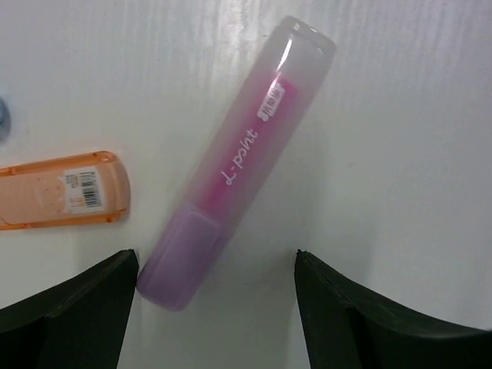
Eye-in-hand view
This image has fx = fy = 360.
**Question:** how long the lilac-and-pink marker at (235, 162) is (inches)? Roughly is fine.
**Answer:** 5 inches.

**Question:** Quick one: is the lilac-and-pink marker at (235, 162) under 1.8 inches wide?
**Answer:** Yes.

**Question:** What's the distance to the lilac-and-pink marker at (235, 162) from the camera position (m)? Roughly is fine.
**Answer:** 0.13 metres.

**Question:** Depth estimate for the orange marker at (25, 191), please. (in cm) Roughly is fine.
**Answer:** 13 centimetres.

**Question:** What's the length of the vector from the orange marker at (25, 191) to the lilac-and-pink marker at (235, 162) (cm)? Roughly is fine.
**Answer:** 8 centimetres.

